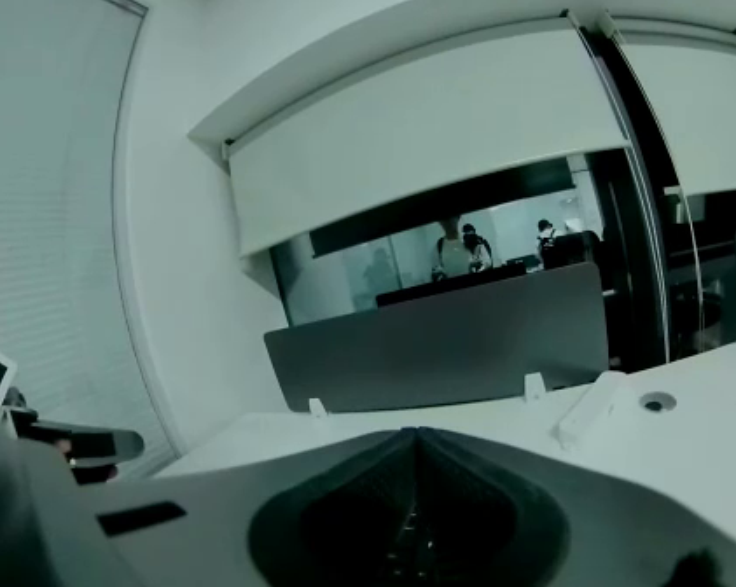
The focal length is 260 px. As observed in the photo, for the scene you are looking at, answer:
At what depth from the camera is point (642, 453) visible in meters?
0.202

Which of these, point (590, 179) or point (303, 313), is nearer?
point (590, 179)

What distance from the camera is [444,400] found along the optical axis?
52.9 cm

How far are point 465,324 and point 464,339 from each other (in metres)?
0.033

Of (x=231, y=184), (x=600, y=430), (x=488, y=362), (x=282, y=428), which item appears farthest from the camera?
(x=231, y=184)

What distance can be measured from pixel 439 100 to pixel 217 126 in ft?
2.645

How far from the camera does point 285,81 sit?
72.7 cm

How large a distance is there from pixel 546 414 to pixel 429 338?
0.270 meters

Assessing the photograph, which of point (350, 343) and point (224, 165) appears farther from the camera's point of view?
point (224, 165)

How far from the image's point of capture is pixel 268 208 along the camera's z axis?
890 mm

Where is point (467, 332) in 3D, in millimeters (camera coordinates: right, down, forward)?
(192, 77, 483)

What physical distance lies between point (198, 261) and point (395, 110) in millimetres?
792

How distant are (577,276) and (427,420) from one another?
41.3 cm

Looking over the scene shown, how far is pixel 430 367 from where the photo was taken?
1.733 feet

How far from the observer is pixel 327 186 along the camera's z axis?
783 millimetres

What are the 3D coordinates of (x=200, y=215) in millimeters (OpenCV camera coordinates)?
(-611, -277, 888)

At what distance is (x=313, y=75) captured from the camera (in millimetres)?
721

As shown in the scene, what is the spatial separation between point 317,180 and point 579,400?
2.850 feet

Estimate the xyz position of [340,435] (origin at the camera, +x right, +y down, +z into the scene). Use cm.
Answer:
(-7.0, 31.9, 55.8)

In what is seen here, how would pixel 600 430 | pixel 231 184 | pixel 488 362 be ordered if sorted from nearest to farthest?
pixel 600 430 → pixel 488 362 → pixel 231 184

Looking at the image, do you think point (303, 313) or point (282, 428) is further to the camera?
point (303, 313)

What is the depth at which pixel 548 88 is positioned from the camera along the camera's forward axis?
1.628 feet

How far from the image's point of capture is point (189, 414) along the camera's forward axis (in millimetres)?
705
